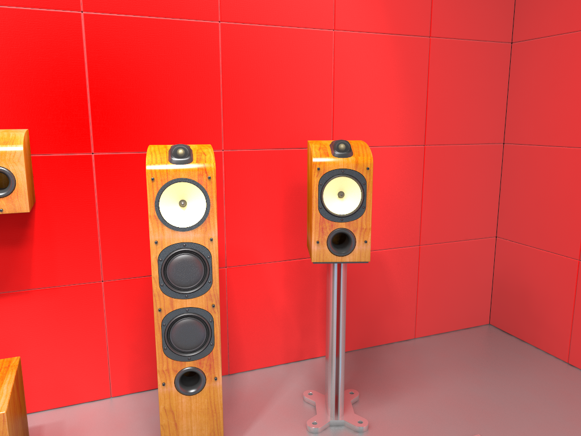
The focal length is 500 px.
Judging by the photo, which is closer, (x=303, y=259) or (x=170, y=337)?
(x=170, y=337)

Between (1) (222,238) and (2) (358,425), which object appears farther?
(1) (222,238)

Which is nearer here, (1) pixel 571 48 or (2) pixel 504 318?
(1) pixel 571 48

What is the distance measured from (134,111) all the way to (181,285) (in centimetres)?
75

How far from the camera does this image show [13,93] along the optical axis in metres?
1.75

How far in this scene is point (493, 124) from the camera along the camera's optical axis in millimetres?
2574

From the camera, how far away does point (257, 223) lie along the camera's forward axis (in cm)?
218

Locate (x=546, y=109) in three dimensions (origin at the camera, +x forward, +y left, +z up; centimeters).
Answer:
(237, -120, 51)

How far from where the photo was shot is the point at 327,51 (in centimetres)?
216

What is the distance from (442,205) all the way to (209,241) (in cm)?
143

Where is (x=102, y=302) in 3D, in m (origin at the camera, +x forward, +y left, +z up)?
(1.99, 0.74, -0.34)

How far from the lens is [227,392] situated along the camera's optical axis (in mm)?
2113

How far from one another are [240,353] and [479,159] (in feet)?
5.04

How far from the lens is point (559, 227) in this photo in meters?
2.35

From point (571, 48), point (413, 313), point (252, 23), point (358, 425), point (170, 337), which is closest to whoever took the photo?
point (170, 337)

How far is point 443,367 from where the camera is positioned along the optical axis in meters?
2.32

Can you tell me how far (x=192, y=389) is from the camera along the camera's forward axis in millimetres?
1634

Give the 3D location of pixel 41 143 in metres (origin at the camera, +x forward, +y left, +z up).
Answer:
(1.81, 0.90, 0.27)

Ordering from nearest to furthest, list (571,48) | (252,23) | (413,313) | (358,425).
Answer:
(358,425) < (252,23) < (571,48) < (413,313)

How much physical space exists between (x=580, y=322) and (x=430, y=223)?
79 centimetres

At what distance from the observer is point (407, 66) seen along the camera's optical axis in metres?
2.32

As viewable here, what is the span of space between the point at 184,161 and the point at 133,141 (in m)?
0.53

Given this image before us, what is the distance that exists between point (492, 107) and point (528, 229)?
0.64 meters
